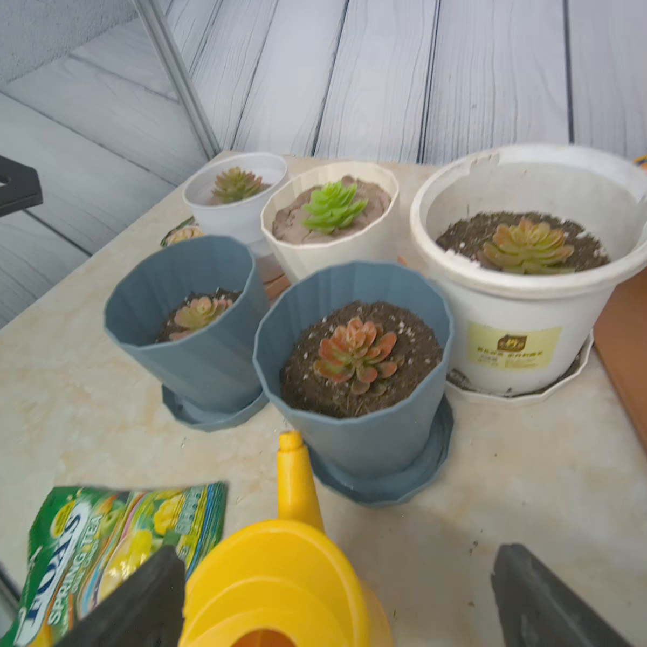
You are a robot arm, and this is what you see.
What depth would a depth sensor at the camera report for the small white pot at (527, 319)?
1: 515mm
2: 117mm
3: 246mm
4: 1080mm
3: 246mm
From the wrist cam's point of view, where is the yellow watering can at (275, 589) relative to the gripper's aim, horizontally and vertically?
1: 31mm left, then 79mm down
2: 31mm right, then 79mm up
3: 31mm left, then 79mm up
4: 31mm right, then 79mm down
1: 31mm left, then 79mm down
What's the lateral misalignment of the blue pot at (204, 365) relative to the jaws?
1: 116mm left
2: 116mm right
1: 116mm left
which way to nudge the arm for the small white pot at (527, 319), left or right
1: left
2: right
2: right
i need the depth for the blue pot at (204, 365)
1: 649mm
2: 138mm
3: 299mm
4: 1410mm
3: 299mm
